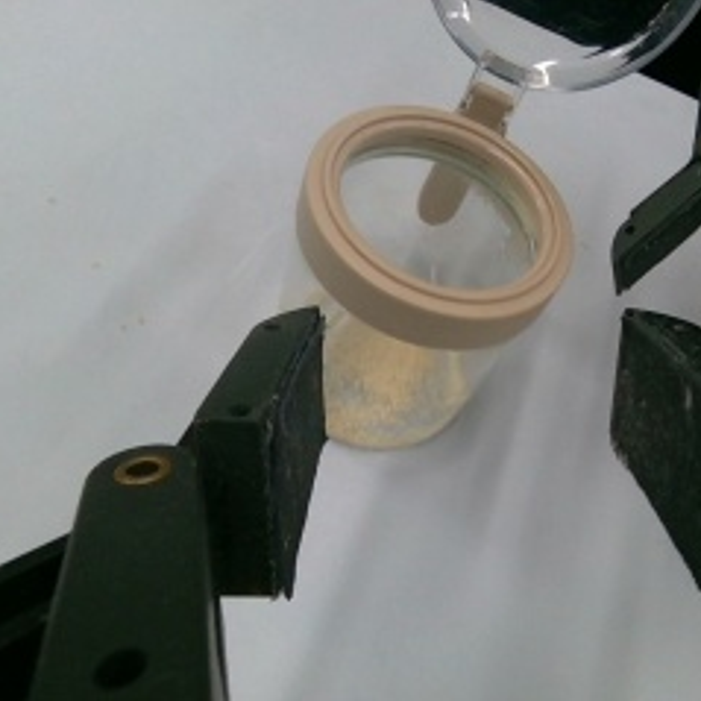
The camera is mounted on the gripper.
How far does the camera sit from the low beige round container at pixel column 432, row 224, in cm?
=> approx. 21.9 cm
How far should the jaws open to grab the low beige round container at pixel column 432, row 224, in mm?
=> approx. 68 mm
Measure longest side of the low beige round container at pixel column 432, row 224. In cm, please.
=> approx. 11.3 cm
